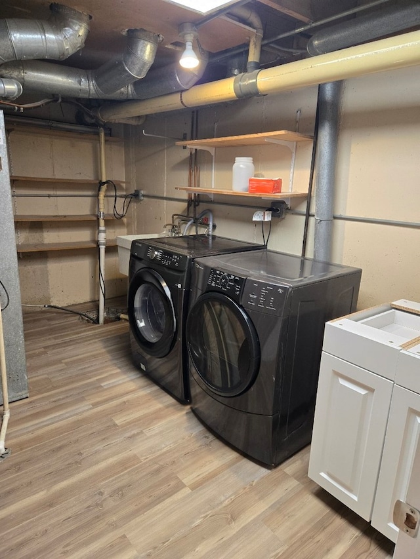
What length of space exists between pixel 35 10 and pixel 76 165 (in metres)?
1.87

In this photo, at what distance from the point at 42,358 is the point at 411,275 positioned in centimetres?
274

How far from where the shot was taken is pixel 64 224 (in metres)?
4.00

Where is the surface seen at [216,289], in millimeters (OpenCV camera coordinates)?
(37, 53, 1920)

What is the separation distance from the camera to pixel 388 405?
133cm

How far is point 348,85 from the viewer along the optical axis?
212cm

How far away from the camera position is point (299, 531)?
1.53 meters

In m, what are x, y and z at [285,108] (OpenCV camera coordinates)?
(0.52, -1.19, 2.50)

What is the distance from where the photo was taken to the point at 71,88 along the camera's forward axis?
8.50 feet

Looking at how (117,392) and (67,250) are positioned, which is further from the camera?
(67,250)

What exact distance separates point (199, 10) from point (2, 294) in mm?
1886

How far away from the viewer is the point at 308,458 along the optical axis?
77.3 inches

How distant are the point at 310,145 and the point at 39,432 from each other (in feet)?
7.97

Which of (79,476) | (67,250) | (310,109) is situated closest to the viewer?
(79,476)

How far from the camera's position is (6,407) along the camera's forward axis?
2.14 metres

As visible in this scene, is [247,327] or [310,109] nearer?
[247,327]

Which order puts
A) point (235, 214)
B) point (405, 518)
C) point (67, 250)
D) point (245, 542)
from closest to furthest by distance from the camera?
point (405, 518) < point (245, 542) < point (235, 214) < point (67, 250)

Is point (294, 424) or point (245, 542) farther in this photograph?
point (294, 424)

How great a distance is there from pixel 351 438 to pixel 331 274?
2.56 ft

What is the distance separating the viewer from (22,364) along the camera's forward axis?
2355 millimetres

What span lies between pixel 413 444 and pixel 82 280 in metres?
3.73

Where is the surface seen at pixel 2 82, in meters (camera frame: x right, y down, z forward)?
(-1.29, -1.23, 2.24)

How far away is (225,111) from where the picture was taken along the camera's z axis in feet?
9.65
